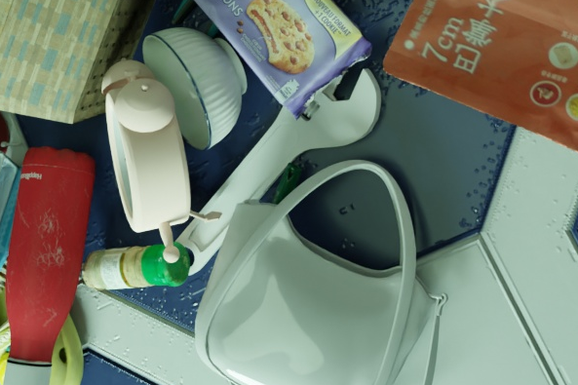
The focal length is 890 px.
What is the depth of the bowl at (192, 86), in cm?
82.6
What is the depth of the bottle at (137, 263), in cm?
87.3
